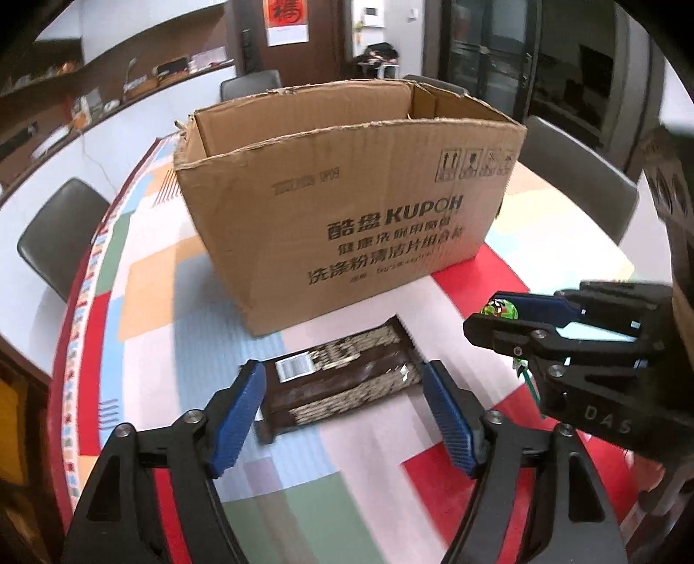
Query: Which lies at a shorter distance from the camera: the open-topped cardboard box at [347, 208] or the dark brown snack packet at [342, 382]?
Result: open-topped cardboard box
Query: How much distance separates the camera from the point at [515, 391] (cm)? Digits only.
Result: 16.6
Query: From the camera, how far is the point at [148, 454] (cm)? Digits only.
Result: 5.6
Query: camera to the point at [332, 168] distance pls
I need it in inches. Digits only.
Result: 4.5
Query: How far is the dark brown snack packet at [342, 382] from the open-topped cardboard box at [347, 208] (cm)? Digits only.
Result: 10.7
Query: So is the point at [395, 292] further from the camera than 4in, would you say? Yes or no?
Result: yes
